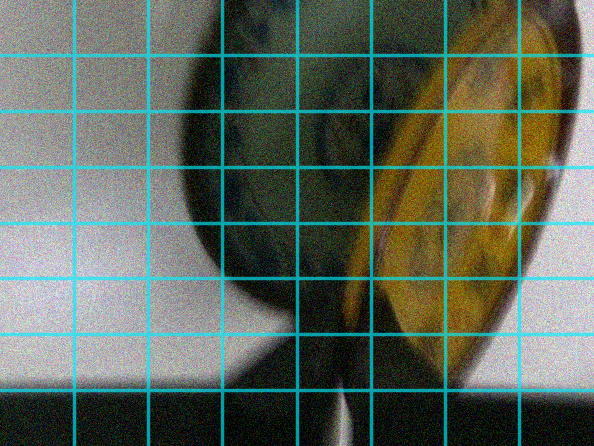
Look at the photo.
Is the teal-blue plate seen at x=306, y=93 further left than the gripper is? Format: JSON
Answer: {"answer": true}
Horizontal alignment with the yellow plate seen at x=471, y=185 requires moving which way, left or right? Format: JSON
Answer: {"answer": "right"}
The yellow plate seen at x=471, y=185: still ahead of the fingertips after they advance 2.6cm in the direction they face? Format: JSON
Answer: {"answer": true}
